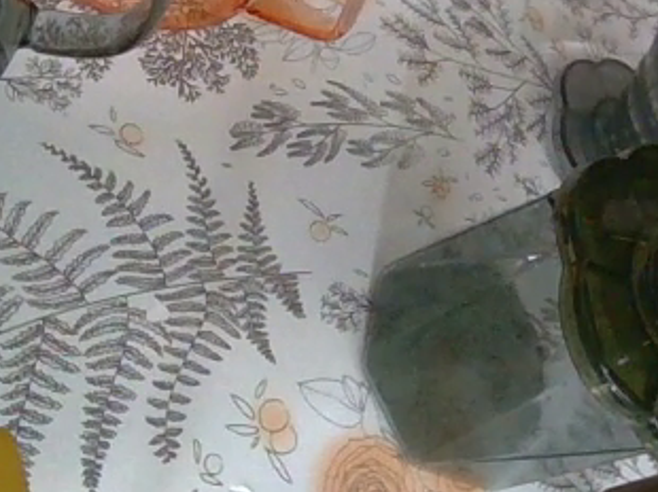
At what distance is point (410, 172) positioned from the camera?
1.080ft

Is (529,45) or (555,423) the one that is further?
(529,45)

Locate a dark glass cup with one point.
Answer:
(478, 359)

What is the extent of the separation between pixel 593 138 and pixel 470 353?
0.577 feet

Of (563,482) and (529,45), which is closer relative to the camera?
(563,482)

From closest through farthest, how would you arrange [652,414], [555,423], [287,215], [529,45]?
[652,414] < [555,423] < [287,215] < [529,45]

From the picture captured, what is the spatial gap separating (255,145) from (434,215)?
0.081 metres

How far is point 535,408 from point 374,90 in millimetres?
151

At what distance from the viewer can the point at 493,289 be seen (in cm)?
24.3

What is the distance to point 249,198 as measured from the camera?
28.5 centimetres

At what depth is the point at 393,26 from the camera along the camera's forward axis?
34.8 centimetres

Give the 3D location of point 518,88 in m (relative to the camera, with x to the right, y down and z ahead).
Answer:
(0.090, -0.075, 0.383)

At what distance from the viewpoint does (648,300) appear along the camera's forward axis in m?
0.222

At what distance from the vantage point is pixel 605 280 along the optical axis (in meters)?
0.218

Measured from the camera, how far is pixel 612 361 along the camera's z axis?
21.1 centimetres

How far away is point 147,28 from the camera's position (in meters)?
0.220

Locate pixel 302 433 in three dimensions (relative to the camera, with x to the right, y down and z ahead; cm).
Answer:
(-0.8, 5.9, 27.1)

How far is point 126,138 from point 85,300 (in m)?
0.054
